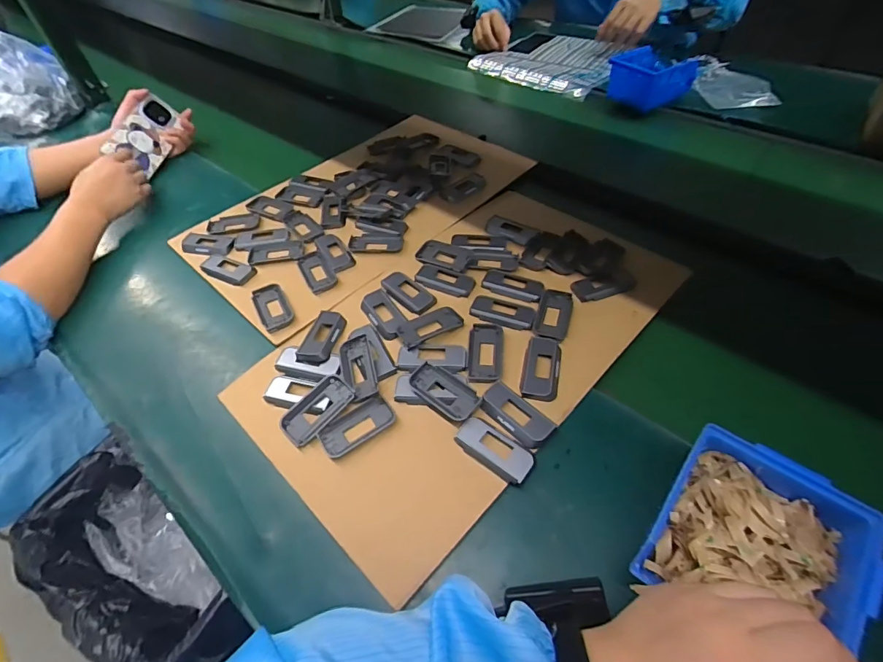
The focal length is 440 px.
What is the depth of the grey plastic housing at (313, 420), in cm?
45.1
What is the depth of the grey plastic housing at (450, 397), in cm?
45.0
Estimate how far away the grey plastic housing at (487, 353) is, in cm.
49.0
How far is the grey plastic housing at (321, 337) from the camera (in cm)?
51.4
